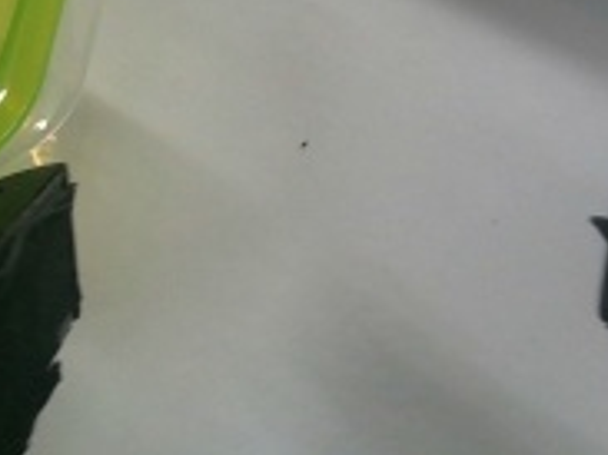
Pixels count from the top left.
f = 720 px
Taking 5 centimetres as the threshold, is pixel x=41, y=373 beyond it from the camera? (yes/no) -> yes
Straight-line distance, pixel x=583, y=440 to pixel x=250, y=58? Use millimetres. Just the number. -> 112
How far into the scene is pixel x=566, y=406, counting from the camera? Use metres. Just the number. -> 0.143
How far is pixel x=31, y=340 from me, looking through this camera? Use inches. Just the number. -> 3.1
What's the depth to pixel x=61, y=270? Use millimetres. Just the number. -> 89
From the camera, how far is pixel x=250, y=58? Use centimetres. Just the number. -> 17.8
